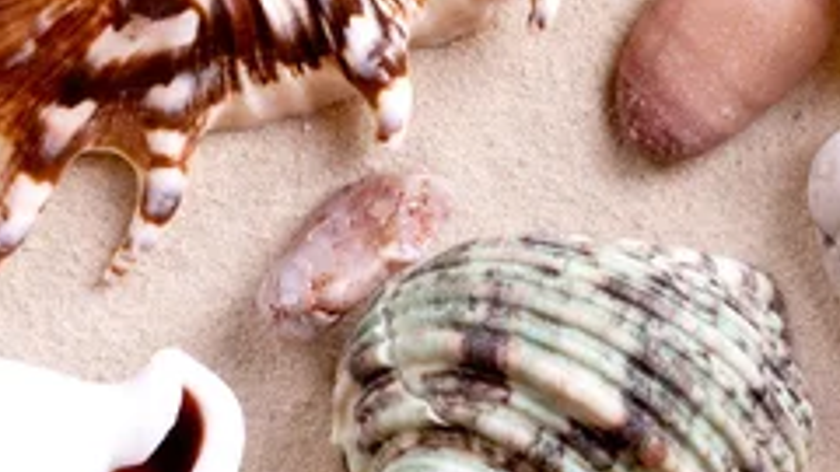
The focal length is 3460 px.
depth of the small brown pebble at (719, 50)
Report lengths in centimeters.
34.2 cm
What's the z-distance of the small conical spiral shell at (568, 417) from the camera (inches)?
12.9 in
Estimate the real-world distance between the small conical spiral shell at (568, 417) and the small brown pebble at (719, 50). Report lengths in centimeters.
4.2 cm
